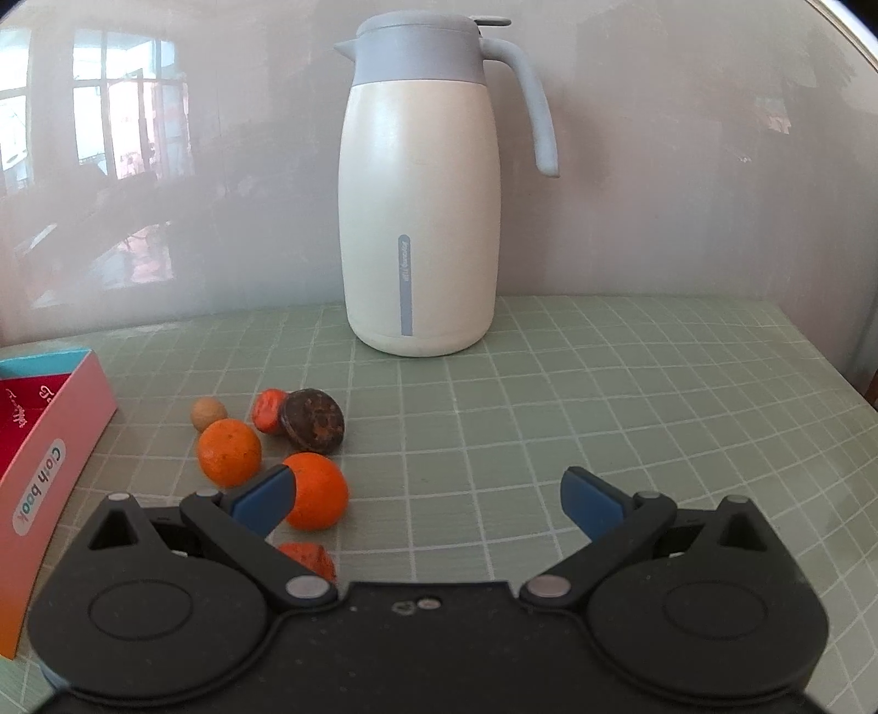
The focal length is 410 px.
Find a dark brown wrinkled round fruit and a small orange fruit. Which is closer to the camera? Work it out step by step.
Dark brown wrinkled round fruit: at (312, 420), depth ≈ 23.0 cm
Small orange fruit: at (230, 447), depth ≈ 20.3 cm
Compare the depths: 20.3 < 23.0
Closer to the camera: small orange fruit
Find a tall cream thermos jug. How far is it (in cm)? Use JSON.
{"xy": [418, 160], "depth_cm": 24.2}
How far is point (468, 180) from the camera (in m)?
0.255
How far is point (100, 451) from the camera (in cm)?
22.8
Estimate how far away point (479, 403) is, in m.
0.281
